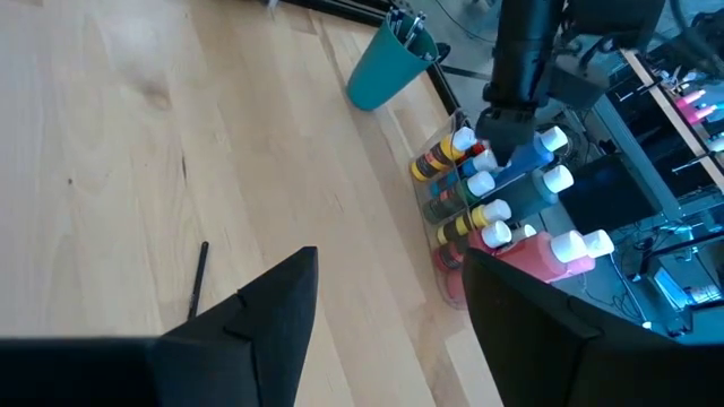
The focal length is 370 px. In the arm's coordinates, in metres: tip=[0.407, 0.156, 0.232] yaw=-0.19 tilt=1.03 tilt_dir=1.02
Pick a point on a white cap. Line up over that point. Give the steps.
White cap: pixel (569, 250)
Where the gripper would land: (212, 369)
Error right in the image ≈ 0.292 m
Error up in the image ≈ 0.115 m
Image right, in the arm's axes = (cos(yaw), sin(yaw)) = (cos(-0.19), sin(-0.19)) = (0.982, -0.189)
Image up, in the arm's axes = (-sin(yaw), cos(yaw)) = (0.189, 0.982)
Move = error right × image right + error up × image up = 0.292 × (0.982, -0.189) + 0.115 × (0.189, 0.982) = (0.308, 0.058) m
New position = tip + move = (0.407, 0.156) + (0.308, 0.058) = (0.715, 0.214) m
Distance to move = √(0.308² + 0.058²) = 0.313 m
Lined up to begin with (within 0.02 m)? 0.313 ≥ 0.02, so no
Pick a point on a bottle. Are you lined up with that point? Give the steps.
Bottle: pixel (464, 193)
Where the gripper would land: (212, 369)
Error right in the image ≈ 0.243 m
Error up in the image ≈ 0.212 m
Image right, in the arm's axes = (cos(yaw), sin(yaw)) = (cos(-0.19), sin(-0.19)) = (0.982, -0.189)
Image up, in the arm's axes = (-sin(yaw), cos(yaw)) = (0.189, 0.982)
Move = error right × image right + error up × image up = 0.243 × (0.982, -0.189) + 0.212 × (0.189, 0.982) = (0.279, 0.162) m
New position = tip + move = (0.407, 0.156) + (0.279, 0.162) = (0.686, 0.318) m
Distance to move = √(0.279² + 0.162²) = 0.323 m
Lined up (within 0.02 m)? 0.323 ≥ 0.02, so no
